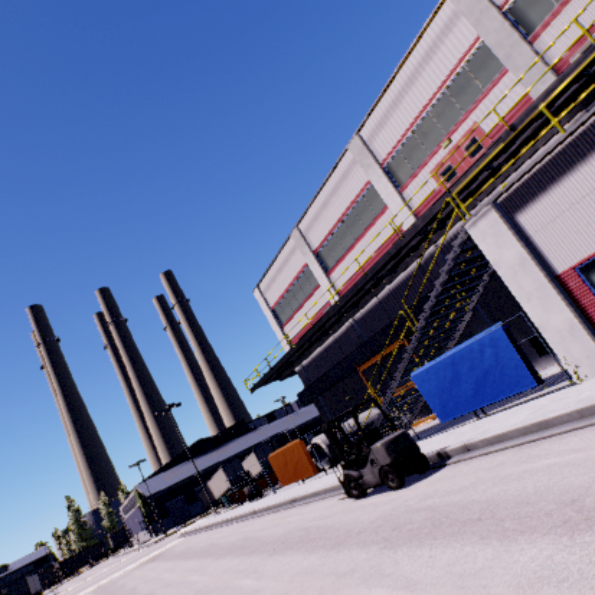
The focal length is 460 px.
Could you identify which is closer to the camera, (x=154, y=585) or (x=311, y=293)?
(x=154, y=585)

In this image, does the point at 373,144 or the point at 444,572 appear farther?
the point at 373,144

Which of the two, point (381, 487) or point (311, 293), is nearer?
point (381, 487)

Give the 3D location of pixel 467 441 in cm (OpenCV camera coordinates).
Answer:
(395, 346, 1120)

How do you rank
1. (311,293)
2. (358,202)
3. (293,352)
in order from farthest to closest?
(311,293) → (293,352) → (358,202)

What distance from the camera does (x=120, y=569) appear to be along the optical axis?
35021mm

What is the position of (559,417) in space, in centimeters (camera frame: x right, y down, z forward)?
(491, 233, 926)

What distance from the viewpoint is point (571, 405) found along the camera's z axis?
9.58 meters

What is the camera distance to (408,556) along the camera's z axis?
617 cm

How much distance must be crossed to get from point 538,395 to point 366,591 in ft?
35.2

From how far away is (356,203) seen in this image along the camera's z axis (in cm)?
2801

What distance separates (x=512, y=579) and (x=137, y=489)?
6917 centimetres

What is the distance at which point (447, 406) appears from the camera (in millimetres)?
15492

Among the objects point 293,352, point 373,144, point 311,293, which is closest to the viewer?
point 373,144

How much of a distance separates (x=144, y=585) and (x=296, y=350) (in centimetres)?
1714

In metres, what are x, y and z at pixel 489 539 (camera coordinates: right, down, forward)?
(2.22, 2.87, 5.50)

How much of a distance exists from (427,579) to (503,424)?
7.00 meters

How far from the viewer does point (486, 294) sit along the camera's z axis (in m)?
23.0

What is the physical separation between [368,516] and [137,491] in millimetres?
64365

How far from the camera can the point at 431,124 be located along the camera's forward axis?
23.2m

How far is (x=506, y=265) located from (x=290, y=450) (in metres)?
15.3

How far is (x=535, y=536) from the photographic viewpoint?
5008mm

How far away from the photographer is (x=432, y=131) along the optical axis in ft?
76.3
